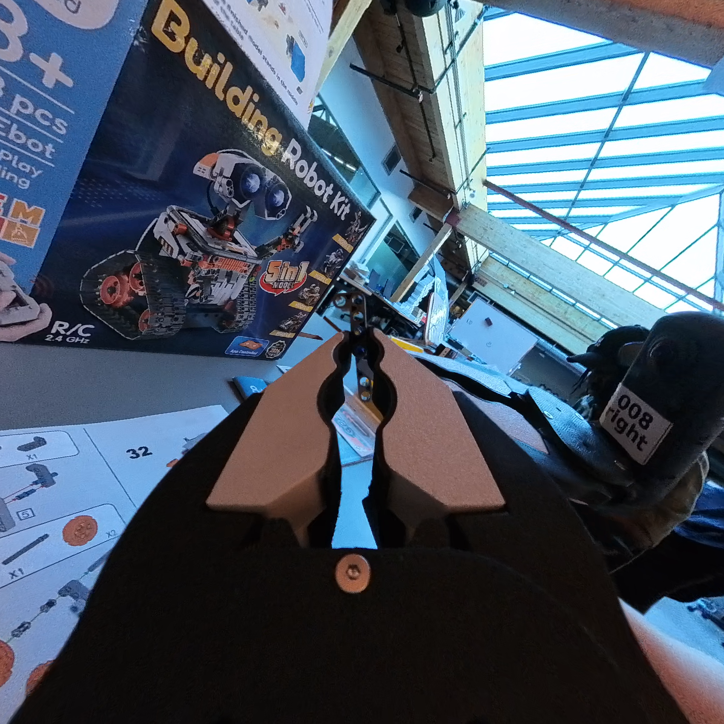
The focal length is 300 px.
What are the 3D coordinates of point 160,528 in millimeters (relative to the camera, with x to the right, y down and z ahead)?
(-40, 33, 61)

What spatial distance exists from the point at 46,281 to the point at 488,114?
6563 millimetres

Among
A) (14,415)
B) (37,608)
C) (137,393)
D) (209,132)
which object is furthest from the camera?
(137,393)

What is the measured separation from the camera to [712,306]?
4.66m

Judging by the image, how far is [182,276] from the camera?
0.24m

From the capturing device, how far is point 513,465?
0.07 metres

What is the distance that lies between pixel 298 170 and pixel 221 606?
0.930 feet

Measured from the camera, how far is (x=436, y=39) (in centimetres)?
324.4

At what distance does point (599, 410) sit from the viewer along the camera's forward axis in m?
0.47

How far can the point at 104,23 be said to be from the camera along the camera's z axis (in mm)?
136

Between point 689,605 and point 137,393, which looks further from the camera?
point 689,605

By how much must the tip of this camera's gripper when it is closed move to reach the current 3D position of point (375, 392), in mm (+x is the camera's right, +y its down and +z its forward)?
(5, 25, -45)

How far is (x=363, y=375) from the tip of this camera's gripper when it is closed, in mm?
22

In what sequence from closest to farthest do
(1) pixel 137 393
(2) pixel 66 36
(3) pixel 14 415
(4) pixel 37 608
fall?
(4) pixel 37 608 → (2) pixel 66 36 → (3) pixel 14 415 → (1) pixel 137 393

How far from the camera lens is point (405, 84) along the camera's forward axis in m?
4.30

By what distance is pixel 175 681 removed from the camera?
1.57 inches

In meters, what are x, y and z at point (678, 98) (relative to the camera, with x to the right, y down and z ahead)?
(3.789, -3.156, 3.640)

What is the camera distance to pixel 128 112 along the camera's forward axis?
160 millimetres

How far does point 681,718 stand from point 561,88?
6224 millimetres

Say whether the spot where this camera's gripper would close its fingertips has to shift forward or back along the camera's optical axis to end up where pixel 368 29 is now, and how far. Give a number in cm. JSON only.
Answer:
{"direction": "forward", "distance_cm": 365.2}

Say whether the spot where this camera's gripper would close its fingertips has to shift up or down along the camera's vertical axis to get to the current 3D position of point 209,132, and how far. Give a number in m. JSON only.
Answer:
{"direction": "up", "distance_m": 0.129}

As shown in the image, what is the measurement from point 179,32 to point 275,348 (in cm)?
28.0

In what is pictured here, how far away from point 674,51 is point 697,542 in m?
2.57

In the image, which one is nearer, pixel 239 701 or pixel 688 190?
pixel 239 701

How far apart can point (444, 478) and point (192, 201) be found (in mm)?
238

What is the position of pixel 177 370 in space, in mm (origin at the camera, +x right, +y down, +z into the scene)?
(-163, 8, 268)

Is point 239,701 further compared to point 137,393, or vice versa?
point 137,393
